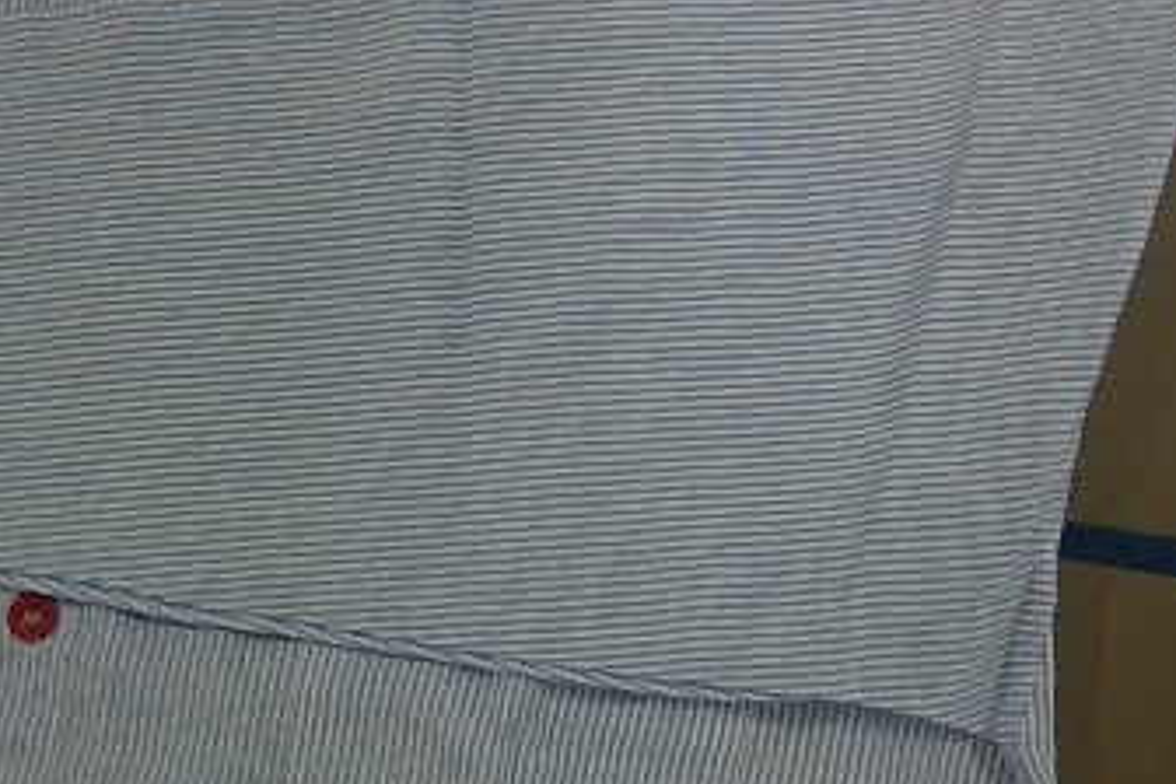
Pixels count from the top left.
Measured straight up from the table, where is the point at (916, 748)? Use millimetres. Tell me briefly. Its height is 0 millimeters.
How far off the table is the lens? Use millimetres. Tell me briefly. It's 417 millimeters up.
